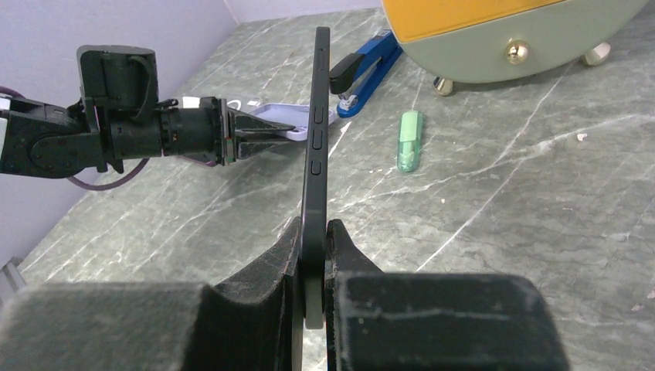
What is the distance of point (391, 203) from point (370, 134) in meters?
0.112

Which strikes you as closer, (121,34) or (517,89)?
(517,89)

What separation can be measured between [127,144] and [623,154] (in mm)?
479

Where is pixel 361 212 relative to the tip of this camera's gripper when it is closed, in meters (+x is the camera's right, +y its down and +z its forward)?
(0.037, 0.012, 0.218)

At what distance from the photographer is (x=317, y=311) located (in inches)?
4.58

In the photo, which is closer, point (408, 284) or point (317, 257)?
point (408, 284)

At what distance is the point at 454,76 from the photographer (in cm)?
37.4

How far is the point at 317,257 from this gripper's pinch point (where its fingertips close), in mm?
43

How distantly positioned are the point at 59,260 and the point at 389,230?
57.5 cm

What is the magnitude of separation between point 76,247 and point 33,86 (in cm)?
30.0

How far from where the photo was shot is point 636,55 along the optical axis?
0.341 meters

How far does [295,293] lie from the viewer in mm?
99

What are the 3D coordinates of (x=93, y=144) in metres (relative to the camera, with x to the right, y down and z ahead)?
(-0.241, -0.039, 0.333)

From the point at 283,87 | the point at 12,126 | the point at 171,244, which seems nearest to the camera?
the point at 12,126

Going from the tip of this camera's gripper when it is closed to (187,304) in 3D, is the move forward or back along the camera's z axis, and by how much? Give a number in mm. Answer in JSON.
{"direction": "back", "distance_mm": 113}

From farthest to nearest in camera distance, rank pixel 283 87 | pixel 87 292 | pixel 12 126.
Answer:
pixel 283 87 > pixel 12 126 > pixel 87 292

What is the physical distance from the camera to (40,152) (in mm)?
310

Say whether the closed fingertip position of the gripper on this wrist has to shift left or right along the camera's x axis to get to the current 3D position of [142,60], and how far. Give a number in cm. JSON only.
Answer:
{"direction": "left", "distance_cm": 18.5}

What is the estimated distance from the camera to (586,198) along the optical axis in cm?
28.3

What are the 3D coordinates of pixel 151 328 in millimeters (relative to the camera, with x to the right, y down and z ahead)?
(-17, 13, 31)

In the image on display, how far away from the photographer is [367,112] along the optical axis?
0.457 metres

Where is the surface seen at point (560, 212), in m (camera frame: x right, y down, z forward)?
(0.194, 0.025, 0.284)

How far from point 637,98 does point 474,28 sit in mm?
167

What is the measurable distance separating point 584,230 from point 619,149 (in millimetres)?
88

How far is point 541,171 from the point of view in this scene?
312mm

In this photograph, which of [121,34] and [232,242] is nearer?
[232,242]

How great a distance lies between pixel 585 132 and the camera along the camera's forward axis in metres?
0.316
